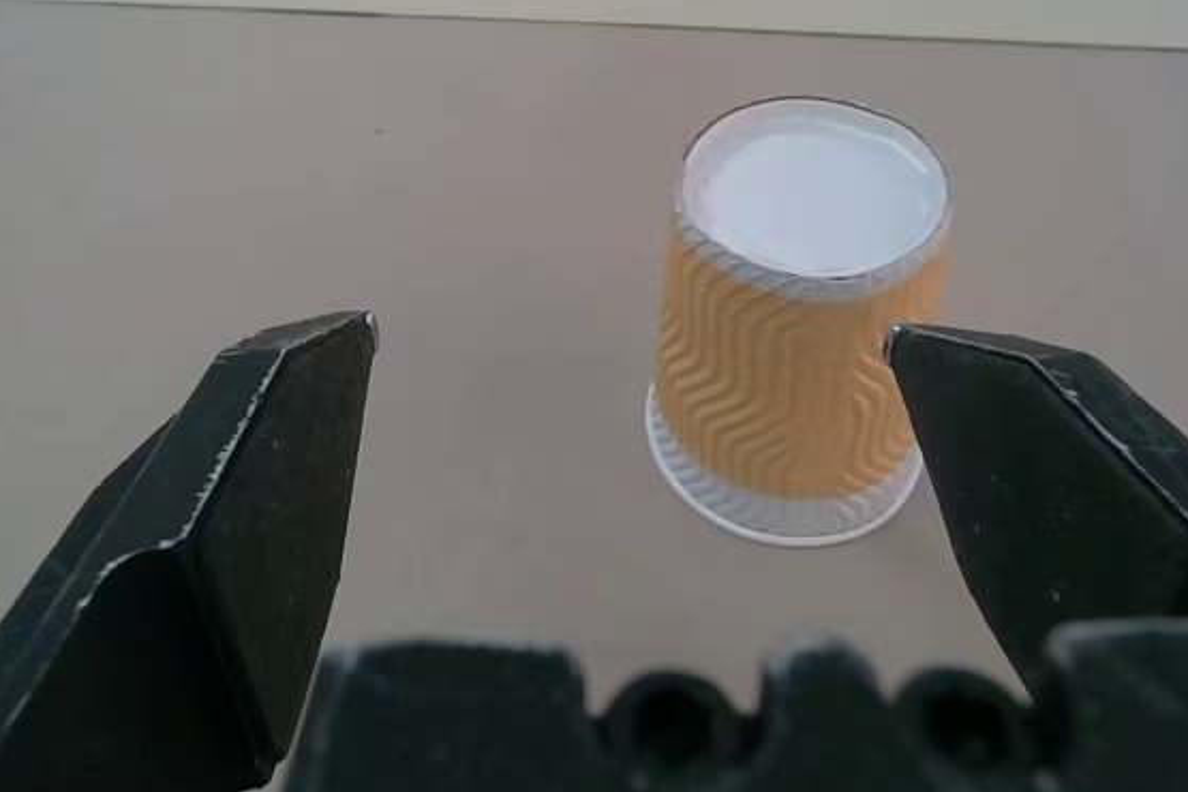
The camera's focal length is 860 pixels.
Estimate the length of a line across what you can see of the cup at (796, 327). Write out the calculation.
True size ≈ 10.2 cm
Endpoints: (771, 542), (824, 99)
Apparent size = √((824 − 771)² + (542 − 99)²) = 446 px
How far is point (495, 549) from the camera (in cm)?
20.6
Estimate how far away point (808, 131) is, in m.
0.179
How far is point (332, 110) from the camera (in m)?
0.347
